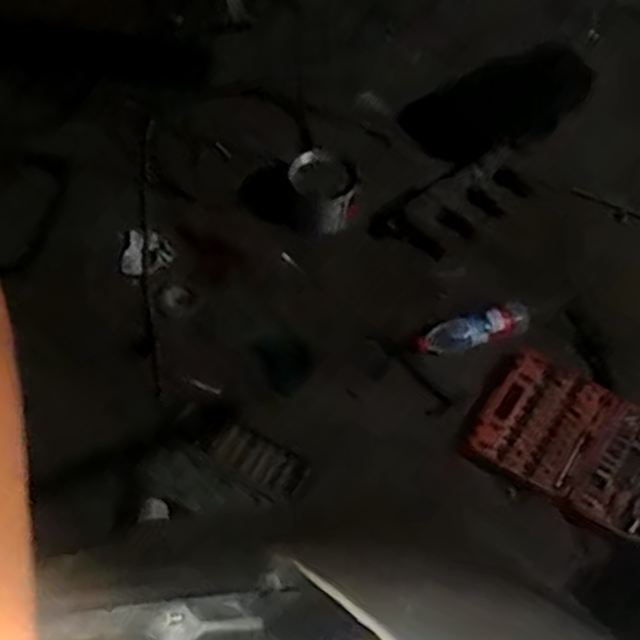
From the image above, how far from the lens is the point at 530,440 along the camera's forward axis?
4.786 ft

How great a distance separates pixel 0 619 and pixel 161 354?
1252 mm

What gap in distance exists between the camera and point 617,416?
1462 millimetres

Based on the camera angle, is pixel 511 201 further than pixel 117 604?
Yes

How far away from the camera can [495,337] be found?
1543mm

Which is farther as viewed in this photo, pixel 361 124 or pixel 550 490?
pixel 361 124

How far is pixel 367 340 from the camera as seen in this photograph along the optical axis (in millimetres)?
1576

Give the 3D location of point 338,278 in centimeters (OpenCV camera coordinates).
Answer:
(3.3, -7.9, 167.5)

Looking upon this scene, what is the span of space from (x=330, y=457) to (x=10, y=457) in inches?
43.01

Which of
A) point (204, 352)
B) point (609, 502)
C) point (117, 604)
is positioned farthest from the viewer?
point (204, 352)

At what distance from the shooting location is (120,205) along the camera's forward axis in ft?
5.685

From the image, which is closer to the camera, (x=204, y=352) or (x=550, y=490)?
(x=550, y=490)

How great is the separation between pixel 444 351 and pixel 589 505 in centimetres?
38.3

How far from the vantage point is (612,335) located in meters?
1.615

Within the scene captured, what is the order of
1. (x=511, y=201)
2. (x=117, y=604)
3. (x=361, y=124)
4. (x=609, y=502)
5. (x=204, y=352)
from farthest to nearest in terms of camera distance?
(x=361, y=124) → (x=511, y=201) → (x=204, y=352) → (x=609, y=502) → (x=117, y=604)

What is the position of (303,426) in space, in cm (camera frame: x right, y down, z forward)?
(-3.2, 20.0, 148.3)

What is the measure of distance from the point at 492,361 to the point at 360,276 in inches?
12.75

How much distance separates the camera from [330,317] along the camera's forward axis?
1624mm

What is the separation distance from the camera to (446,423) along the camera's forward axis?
1497mm

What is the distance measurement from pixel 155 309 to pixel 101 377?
0.178 meters

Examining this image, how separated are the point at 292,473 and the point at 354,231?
56.5 cm

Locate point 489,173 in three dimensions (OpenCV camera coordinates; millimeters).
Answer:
(346, -296, 1767)

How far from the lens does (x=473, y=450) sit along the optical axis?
1.440 m
